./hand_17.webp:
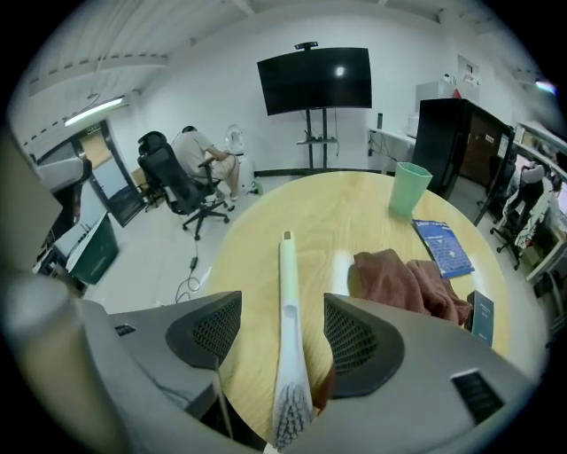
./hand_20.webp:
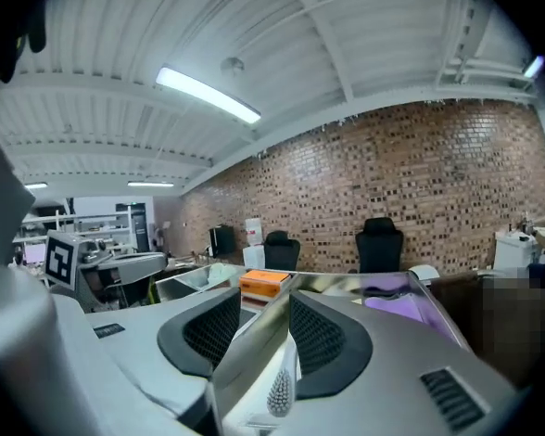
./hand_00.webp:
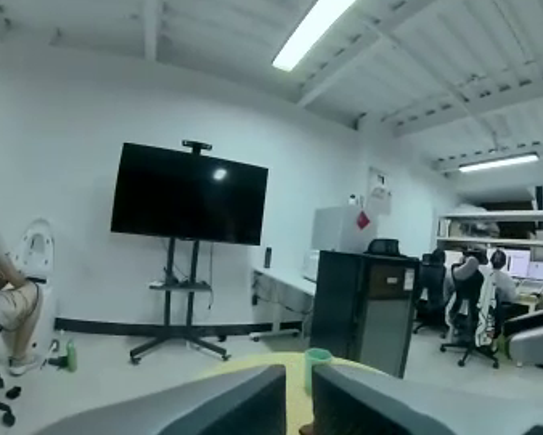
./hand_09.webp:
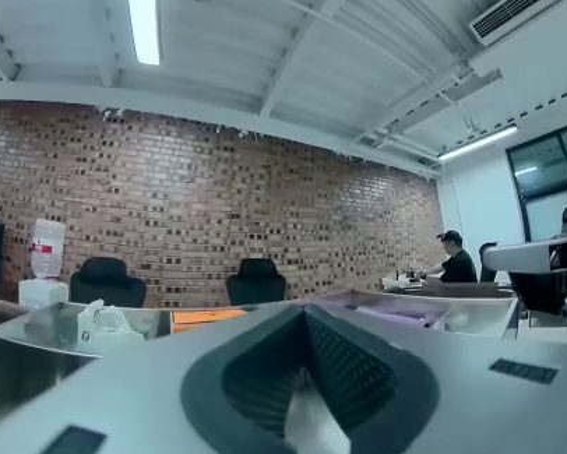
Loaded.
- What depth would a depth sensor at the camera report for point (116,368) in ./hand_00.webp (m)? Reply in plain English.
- Estimated at 2.12 metres.
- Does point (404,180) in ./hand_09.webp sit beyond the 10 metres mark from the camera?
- no
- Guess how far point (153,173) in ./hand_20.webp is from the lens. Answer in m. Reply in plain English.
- It's about 4.47 metres away.
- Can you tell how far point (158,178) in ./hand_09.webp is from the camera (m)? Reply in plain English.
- 2.55 metres from the camera.
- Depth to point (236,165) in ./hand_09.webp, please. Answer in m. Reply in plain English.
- It's about 2.98 metres away.
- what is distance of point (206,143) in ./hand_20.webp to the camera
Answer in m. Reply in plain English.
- It's roughly 3.69 metres from the lens.
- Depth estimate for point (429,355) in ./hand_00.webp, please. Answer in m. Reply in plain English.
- Its depth is about 2.98 metres.
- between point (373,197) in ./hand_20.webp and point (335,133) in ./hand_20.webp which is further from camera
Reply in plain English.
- Point (335,133) in ./hand_20.webp is the farther one.
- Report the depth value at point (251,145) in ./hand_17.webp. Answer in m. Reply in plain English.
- Estimated at 2.85 metres.
